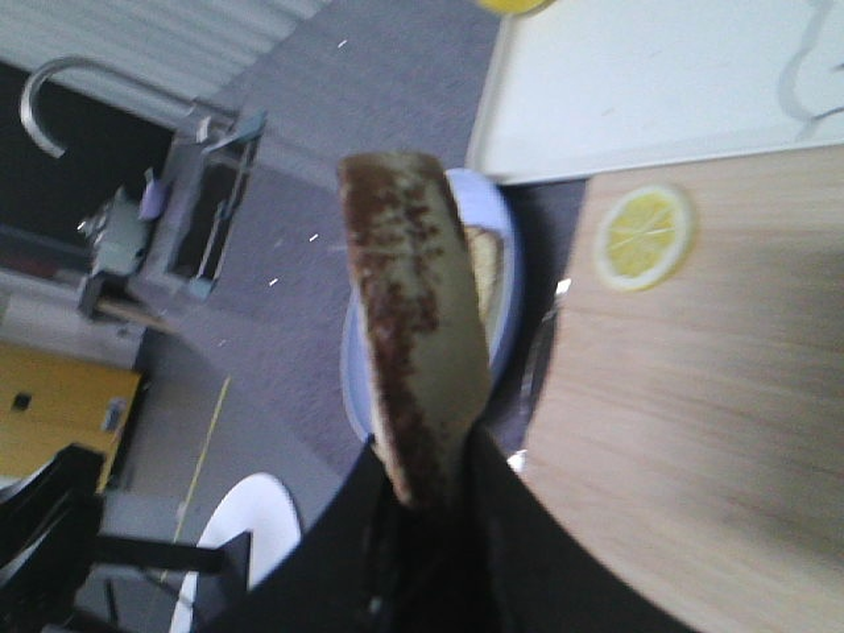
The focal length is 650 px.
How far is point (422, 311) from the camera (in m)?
0.096
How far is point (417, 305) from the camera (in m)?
0.096
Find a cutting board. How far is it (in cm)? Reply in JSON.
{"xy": [687, 431], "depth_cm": 28.5}
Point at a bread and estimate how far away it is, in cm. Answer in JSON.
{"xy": [409, 251], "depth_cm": 9.8}
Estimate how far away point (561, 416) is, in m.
0.350
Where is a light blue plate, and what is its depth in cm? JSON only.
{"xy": [482, 207], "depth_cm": 46.3}
